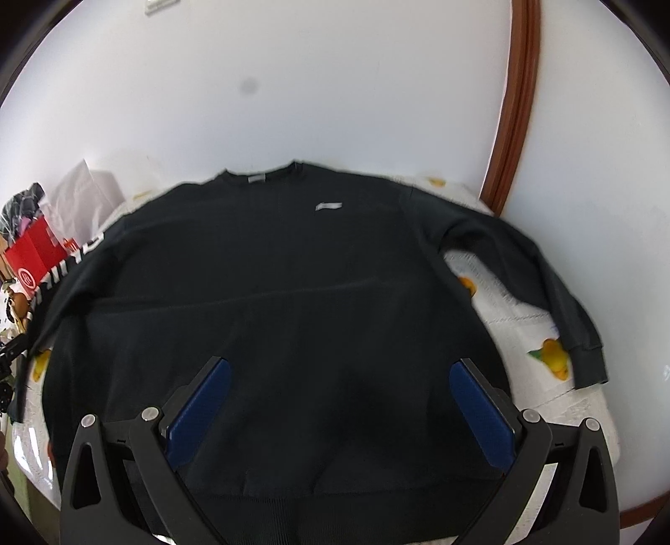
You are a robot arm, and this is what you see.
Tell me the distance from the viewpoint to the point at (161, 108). Approximately 0.355 m.
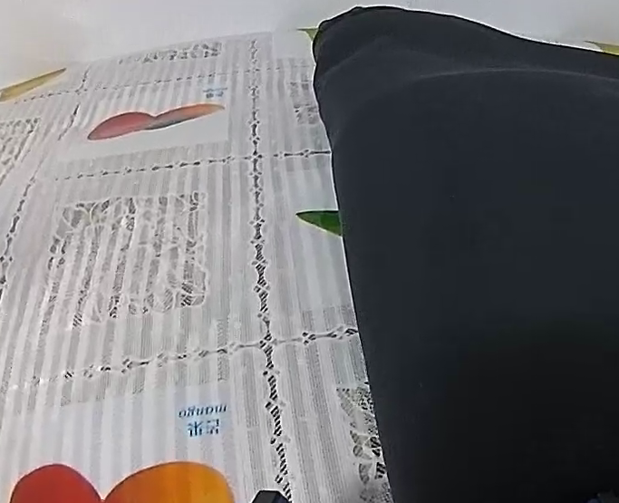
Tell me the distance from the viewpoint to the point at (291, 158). Approximately 0.288 m.
